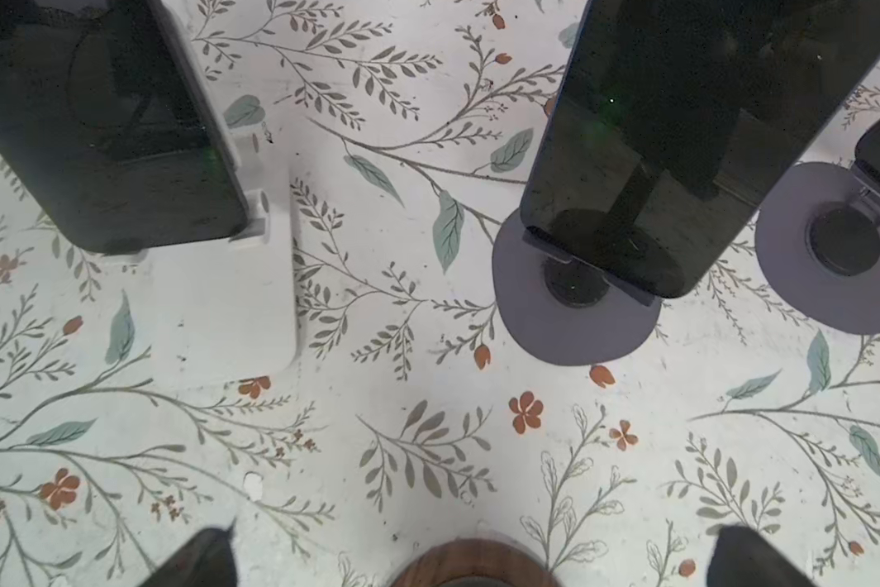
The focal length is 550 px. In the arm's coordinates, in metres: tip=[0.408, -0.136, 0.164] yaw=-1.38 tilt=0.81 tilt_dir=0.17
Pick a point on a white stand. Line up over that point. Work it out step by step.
White stand: pixel (242, 307)
Spot straight below the gripper: (483, 491)
Offset right in the picture ≈ -0.110 m
Offset up in the picture ≈ 0.074 m
Picture right, in the arm's axes = (cos(yaw), sin(yaw)) = (cos(-1.38), sin(-1.38)) = (0.190, -0.982)
Picture up, in the arm's axes = (-sin(yaw), cos(yaw)) = (0.982, 0.190)
Move = offset right × picture right + offset up × picture up = -0.110 × (0.190, -0.982) + 0.074 × (0.982, 0.190) = (0.052, 0.122) m
Target = tip + move = (0.408, -0.136) + (0.052, 0.122) = (0.460, -0.014) m
Length of the move = √(0.052² + 0.122²) = 0.133 m
Lined up to begin with (within 0.02 m)? 0.133 ≥ 0.02, so no
